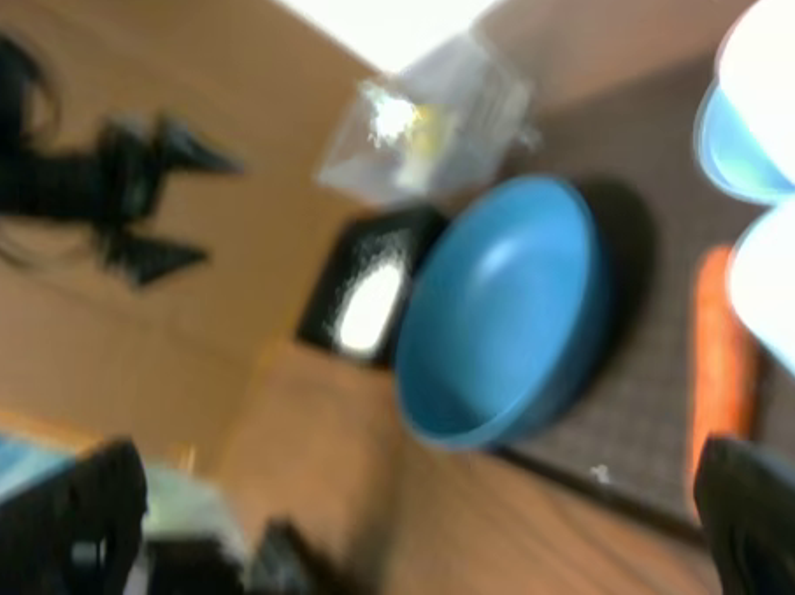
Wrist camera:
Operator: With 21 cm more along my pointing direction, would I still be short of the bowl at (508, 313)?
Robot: Yep
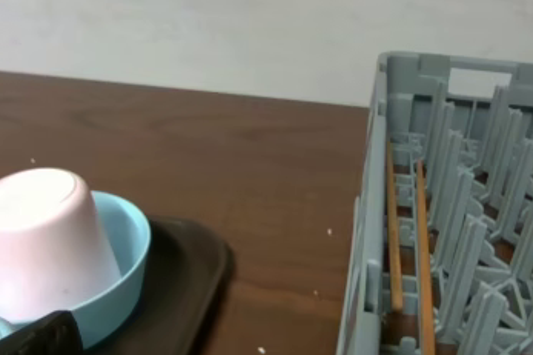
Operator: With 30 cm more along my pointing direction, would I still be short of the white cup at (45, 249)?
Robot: Nope
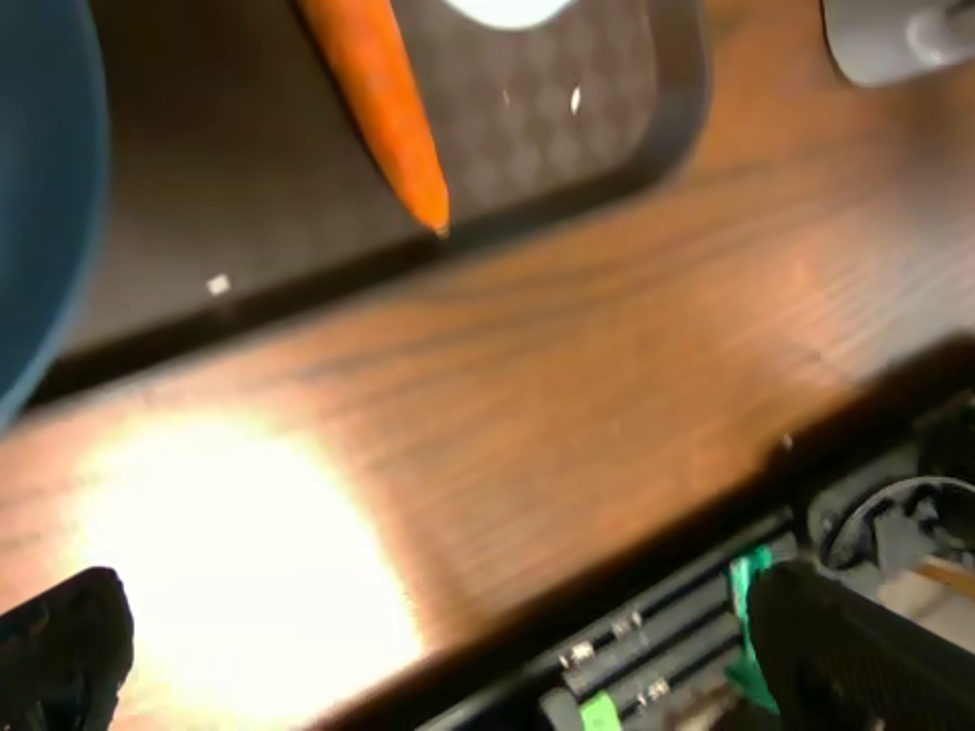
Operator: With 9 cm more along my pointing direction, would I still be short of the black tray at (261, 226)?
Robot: Yep
